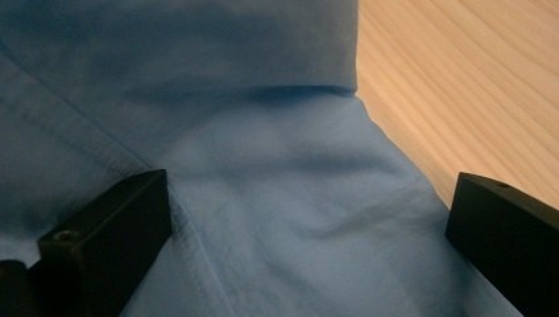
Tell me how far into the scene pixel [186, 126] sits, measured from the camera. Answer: That's 9.7 centimeters.
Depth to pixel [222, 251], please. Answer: Around 8.5 centimeters.
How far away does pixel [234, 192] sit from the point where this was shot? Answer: I'd estimate 9.1 centimeters.
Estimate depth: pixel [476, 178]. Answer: I'd estimate 7.7 centimeters.
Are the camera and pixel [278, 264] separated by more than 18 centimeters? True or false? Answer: False
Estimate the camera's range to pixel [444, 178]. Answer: It's roughly 9.3 centimeters from the lens.
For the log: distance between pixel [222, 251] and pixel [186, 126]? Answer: roughly 4.3 centimeters
